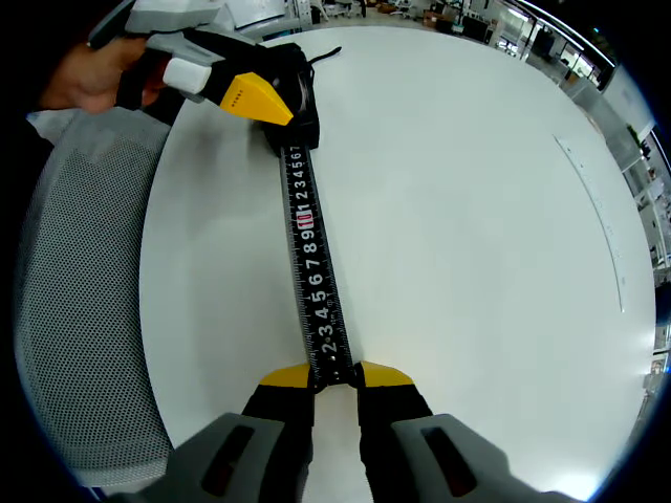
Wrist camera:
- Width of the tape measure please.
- About 0.9 inches.
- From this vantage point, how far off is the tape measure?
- About 4.7 inches.
